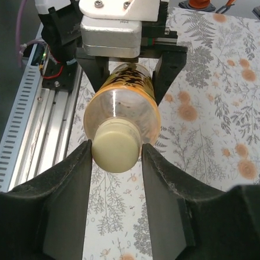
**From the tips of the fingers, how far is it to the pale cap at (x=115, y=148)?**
Roughly 0.009 m.

